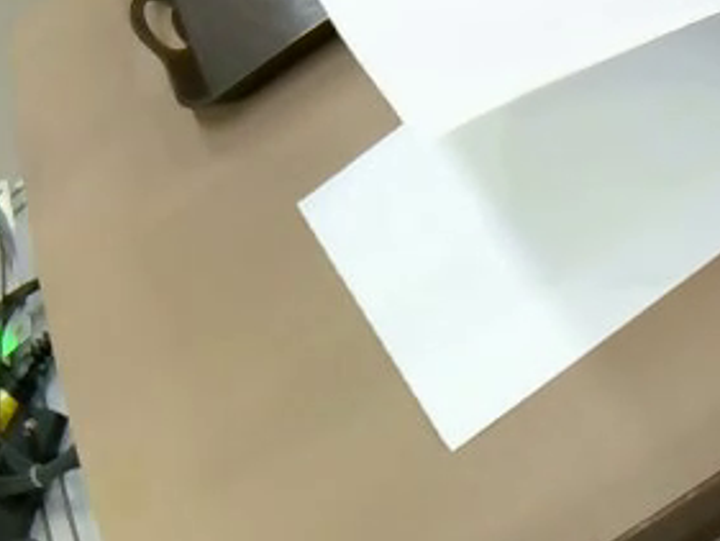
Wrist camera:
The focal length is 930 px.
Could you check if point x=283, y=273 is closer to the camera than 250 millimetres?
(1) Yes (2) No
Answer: 2
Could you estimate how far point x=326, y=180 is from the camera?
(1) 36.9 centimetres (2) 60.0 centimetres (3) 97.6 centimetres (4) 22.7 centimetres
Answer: 2
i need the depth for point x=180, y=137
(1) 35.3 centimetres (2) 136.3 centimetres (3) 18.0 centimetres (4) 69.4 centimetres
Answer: 4
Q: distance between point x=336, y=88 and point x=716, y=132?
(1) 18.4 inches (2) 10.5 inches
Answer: 2
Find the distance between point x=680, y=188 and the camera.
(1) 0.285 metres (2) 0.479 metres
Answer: 2
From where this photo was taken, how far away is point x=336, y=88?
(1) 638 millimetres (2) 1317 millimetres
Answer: 1
